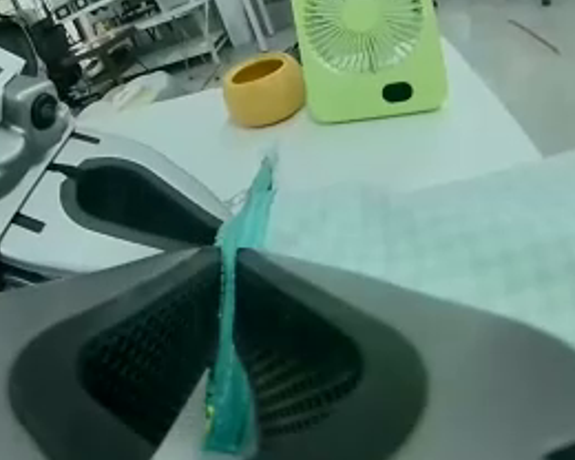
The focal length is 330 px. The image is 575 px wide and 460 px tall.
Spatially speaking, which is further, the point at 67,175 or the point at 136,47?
the point at 136,47

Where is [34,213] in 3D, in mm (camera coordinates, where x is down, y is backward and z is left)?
(1, -119, 103)

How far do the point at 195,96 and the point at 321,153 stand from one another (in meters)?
0.284

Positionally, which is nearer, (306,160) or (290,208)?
(290,208)

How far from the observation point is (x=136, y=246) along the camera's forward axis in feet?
0.434

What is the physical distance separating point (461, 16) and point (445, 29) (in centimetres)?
25.8

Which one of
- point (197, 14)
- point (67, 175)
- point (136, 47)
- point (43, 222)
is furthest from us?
point (136, 47)

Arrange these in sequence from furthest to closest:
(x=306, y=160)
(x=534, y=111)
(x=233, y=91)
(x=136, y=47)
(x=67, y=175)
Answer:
(x=136, y=47) > (x=534, y=111) > (x=233, y=91) > (x=306, y=160) > (x=67, y=175)

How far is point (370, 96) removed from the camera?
29.6 cm

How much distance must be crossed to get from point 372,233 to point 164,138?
305 mm

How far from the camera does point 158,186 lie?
0.528 ft

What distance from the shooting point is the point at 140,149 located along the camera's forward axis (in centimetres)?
16.6

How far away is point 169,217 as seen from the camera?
0.167m

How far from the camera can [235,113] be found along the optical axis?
35.9cm

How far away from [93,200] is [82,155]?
0.023 metres

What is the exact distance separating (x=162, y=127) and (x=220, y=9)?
126.58 inches

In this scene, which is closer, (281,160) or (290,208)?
(290,208)

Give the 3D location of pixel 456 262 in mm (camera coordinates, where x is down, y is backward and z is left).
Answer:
(22, -195, -95)

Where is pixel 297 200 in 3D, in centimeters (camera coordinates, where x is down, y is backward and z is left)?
(-2.3, -27.0, -0.8)

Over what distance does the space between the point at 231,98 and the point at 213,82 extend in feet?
8.130

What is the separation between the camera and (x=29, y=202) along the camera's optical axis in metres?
0.120

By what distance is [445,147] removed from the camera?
25.7cm

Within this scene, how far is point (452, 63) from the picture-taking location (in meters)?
0.332
